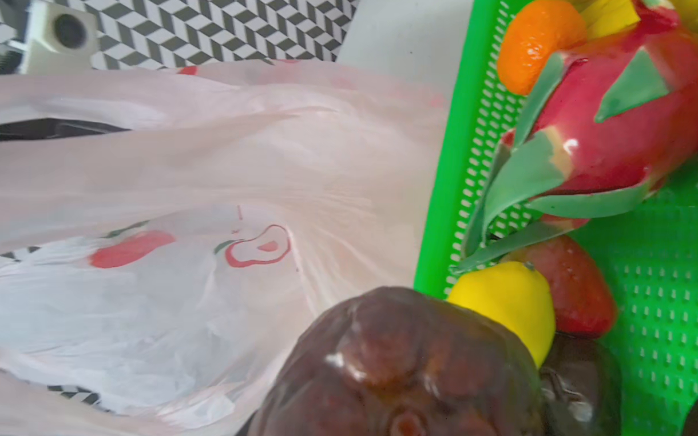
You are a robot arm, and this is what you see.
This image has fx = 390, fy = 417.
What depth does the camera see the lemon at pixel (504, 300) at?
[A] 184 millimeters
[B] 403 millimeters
A
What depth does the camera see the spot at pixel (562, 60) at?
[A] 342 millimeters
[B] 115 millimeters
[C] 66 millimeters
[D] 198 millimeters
D
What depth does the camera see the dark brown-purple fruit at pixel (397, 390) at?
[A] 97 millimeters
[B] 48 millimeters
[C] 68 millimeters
C
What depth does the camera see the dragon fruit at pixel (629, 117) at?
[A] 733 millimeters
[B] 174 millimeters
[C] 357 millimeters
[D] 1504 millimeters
B
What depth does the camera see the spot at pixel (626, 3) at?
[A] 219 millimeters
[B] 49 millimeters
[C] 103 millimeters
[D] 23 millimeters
A
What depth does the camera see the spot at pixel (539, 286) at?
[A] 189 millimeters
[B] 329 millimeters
A
